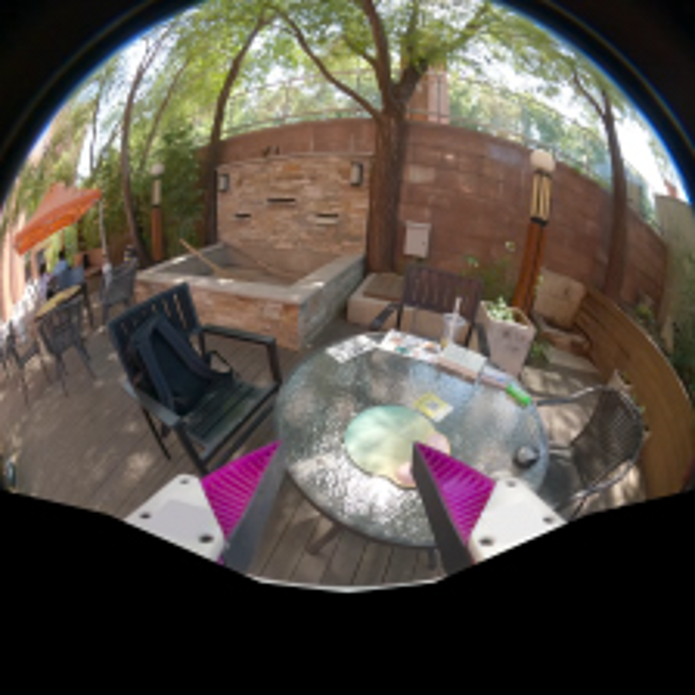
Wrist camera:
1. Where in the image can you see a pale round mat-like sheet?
(398, 435)
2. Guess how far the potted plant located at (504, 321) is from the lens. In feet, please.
~6 feet
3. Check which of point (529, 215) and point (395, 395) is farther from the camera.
Point (529, 215)
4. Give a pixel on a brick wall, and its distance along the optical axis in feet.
(466, 187), 9 feet
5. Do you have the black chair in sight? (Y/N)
Y
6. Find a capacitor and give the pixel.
There isn't a capacitor in this view.
